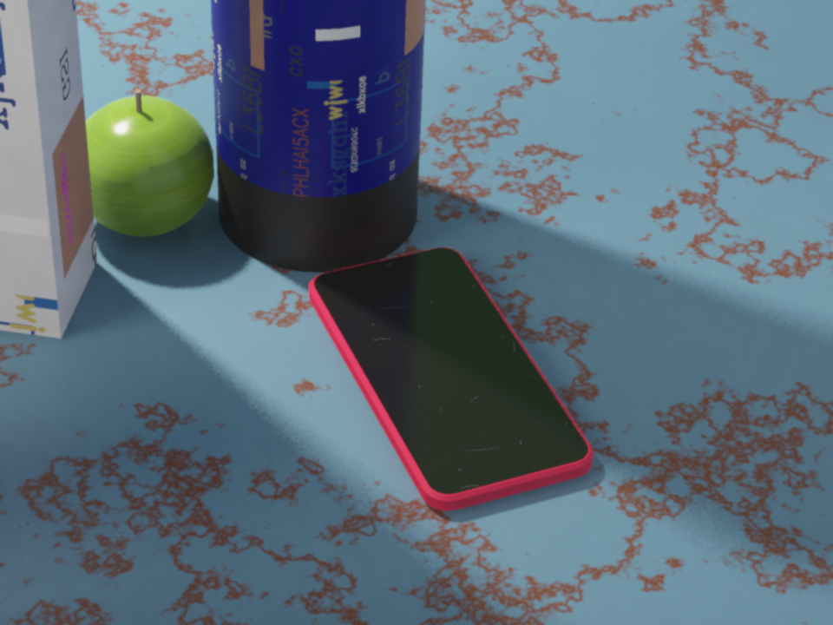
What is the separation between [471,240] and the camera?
3.027ft

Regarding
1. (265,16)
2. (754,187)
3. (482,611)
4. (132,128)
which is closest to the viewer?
(482,611)

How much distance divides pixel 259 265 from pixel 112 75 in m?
0.164

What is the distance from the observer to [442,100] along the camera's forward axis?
100.6cm

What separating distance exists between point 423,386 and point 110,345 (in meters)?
0.131

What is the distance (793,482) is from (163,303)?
26.9 centimetres

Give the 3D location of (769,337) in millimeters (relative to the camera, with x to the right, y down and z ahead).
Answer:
(147, 10, 878)

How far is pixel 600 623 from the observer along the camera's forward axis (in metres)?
0.752

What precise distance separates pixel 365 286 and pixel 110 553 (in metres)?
0.174

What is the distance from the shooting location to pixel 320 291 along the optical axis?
2.883 feet

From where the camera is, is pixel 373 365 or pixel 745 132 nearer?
pixel 373 365

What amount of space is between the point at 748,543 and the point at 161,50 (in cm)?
41.0

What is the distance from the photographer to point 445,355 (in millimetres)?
850

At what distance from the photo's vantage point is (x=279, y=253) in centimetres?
89.8

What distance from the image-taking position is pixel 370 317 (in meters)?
0.867

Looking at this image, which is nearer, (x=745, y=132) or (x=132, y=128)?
(x=132, y=128)

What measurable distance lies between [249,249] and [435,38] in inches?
7.71

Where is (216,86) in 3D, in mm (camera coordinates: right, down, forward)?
(-83, -94, 878)

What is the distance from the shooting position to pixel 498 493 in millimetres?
795

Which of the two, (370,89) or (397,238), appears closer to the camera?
(370,89)

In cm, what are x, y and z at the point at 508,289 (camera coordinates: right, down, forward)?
(3.9, -1.0, 89.7)

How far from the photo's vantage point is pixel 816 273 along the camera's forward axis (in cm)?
91.2

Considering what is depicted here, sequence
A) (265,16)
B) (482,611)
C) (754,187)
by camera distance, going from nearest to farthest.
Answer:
1. (482,611)
2. (265,16)
3. (754,187)
